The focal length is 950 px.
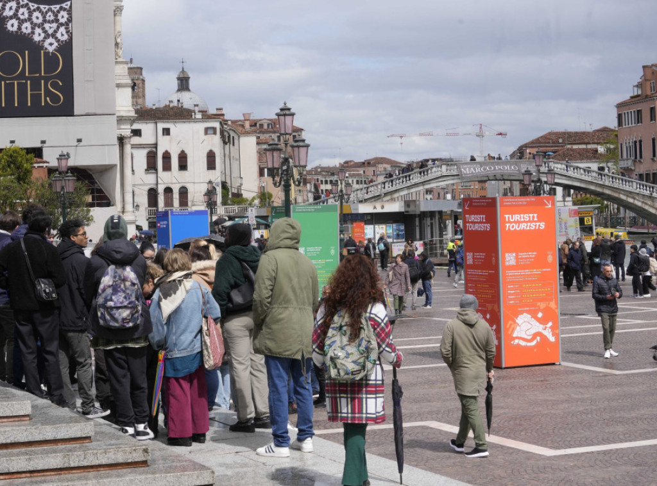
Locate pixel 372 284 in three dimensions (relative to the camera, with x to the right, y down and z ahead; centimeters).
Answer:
(29, 28, 631)

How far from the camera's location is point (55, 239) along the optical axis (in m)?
32.0

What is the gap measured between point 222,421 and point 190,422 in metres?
1.24

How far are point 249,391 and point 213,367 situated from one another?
27.0 inches

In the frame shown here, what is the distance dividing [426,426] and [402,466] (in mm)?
2754

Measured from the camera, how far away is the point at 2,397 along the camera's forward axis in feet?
24.2

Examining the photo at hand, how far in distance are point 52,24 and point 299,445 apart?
167 ft

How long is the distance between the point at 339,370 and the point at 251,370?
2.42 m

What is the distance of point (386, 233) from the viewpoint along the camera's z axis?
176 feet

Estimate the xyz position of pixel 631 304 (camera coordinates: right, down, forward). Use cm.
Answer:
(758, 154, 2386)

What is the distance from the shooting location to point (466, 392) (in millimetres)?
8266

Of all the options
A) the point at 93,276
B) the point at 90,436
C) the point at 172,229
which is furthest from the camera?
the point at 172,229

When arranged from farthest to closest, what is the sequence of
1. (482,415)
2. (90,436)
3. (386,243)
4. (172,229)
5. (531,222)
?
(386,243), (172,229), (531,222), (482,415), (90,436)

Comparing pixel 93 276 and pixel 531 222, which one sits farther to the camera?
pixel 531 222

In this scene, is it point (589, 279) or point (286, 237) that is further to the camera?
point (589, 279)

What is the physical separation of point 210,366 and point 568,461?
3049mm

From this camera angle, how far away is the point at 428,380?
1242cm

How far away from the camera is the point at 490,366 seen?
28.3ft

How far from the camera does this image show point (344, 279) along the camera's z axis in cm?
630

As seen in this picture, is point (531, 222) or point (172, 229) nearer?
point (531, 222)

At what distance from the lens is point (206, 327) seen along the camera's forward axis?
7895 millimetres

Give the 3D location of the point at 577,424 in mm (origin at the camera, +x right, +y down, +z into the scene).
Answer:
(2461, 1800, 9422)

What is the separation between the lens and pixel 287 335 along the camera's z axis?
751 centimetres
